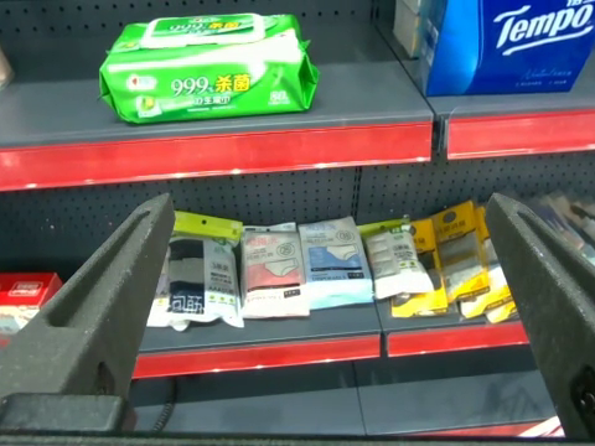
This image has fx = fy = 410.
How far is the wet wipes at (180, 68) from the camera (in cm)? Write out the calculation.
Actual span: about 18.8 cm
Edges: (100, 74), (310, 59)
Span in the image = sqrt((310 - 100)^2 + (74 - 59)^2) = 211 px
Distance from the camera = focal length * actual span / span in the image = 410 * 18.8 / 211 = 36.5 cm
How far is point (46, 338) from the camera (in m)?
0.08
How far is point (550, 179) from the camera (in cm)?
84.4
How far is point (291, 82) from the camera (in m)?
0.38
